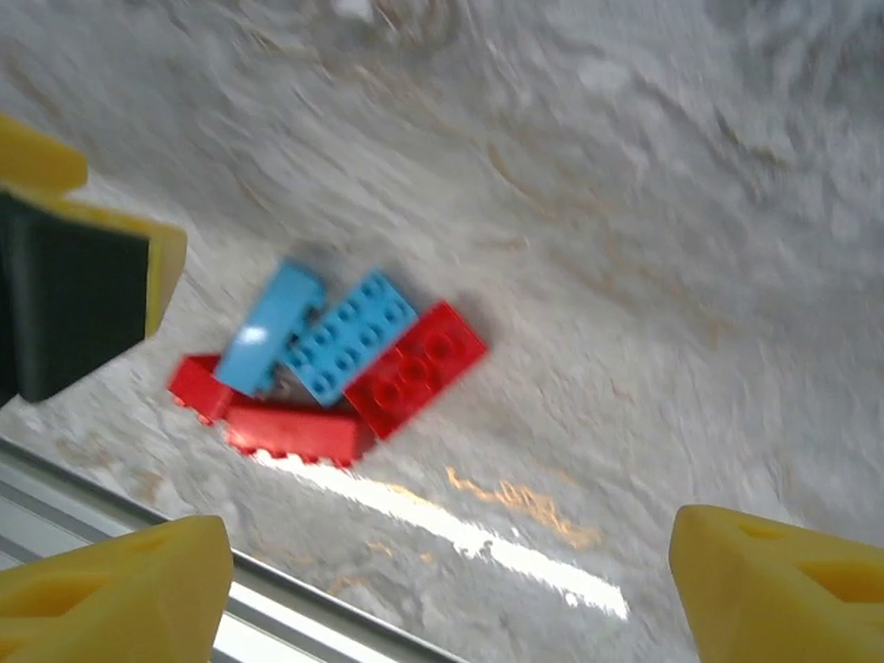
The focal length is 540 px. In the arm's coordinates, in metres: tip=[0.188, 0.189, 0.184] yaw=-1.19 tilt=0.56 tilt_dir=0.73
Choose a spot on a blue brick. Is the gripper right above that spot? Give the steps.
Blue brick: pixel (373, 316)
Spot straight below the gripper: (522, 433)
Offset right in the image ≈ -0.065 m
Offset up in the image ≈ 0.055 m
Image right, in the arm's axes = (cos(yaw), sin(yaw)) = (cos(-1.19), sin(-1.19)) = (0.372, -0.928)
Image up, in the arm's axes = (-sin(yaw), cos(yaw)) = (0.928, 0.372)
Move = offset right × image right + offset up × image up = -0.065 × (0.372, -0.928) + 0.055 × (0.928, 0.372) = (0.027, 0.081) m
New position = tip + move = (0.188, 0.189) + (0.027, 0.081) = (0.215, 0.270) m
Length of the move = √(0.027² + 0.081²) = 0.085 m
Lined up (within 0.02 m)? 0.085 ≥ 0.02, so no
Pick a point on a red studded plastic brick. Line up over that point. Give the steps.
Red studded plastic brick: pixel (434, 352)
Spot straight below the gripper: (522, 433)
Offset right in the image ≈ -0.037 m
Offset up in the image ≈ 0.037 m
Image right, in the arm's axes = (cos(yaw), sin(yaw)) = (cos(-1.19), sin(-1.19)) = (0.372, -0.928)
Image up, in the arm's axes = (-sin(yaw), cos(yaw)) = (0.928, 0.372)
Move = offset right × image right + offset up × image up = -0.037 × (0.372, -0.928) + 0.037 × (0.928, 0.372) = (0.021, 0.048) m
New position = tip + move = (0.188, 0.189) + (0.021, 0.048) = (0.209, 0.237) m
Length of the move = √(0.021² + 0.048²) = 0.052 m
Lined up before moving (within 0.02 m)? 0.052 ≥ 0.02, so no
